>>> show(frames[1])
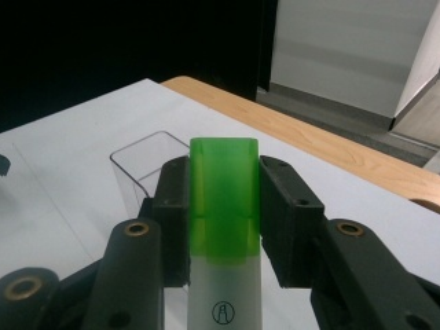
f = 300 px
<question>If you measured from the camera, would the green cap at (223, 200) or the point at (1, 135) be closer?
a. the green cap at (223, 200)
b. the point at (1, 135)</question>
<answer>a</answer>
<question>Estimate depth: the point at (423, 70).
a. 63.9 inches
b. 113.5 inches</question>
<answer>a</answer>
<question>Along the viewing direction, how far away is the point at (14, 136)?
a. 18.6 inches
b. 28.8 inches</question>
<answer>a</answer>
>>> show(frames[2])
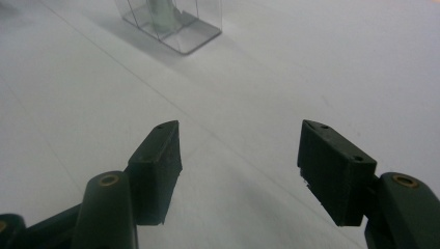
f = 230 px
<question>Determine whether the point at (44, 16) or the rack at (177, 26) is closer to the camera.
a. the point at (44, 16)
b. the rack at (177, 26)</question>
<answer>b</answer>
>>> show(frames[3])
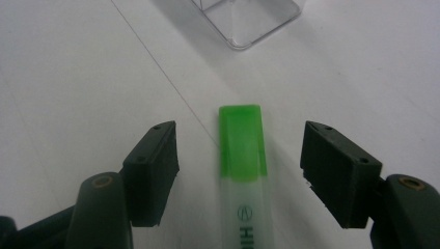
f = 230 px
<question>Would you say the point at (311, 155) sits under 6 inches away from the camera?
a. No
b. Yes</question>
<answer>b</answer>
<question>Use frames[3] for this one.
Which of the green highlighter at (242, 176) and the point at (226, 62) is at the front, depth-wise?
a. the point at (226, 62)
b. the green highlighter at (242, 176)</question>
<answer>b</answer>
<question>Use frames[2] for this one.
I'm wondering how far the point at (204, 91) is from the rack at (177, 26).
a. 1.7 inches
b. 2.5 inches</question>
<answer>b</answer>
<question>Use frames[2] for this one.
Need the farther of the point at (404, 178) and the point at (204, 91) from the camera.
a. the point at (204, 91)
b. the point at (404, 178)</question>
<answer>a</answer>
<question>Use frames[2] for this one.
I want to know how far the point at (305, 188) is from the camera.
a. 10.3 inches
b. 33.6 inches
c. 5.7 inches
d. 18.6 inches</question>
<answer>c</answer>
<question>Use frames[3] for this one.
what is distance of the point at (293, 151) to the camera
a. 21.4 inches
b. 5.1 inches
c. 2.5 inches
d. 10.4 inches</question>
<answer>b</answer>
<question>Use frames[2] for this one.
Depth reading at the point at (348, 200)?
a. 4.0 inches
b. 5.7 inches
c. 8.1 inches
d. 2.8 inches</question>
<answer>d</answer>
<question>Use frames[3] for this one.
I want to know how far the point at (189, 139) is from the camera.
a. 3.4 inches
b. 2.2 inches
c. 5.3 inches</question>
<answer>c</answer>
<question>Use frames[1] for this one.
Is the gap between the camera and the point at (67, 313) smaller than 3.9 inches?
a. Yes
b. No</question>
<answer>a</answer>
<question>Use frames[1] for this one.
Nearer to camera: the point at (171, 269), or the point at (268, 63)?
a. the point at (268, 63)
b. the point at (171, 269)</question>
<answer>b</answer>
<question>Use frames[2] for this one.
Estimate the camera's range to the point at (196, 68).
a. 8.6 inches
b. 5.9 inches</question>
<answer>a</answer>
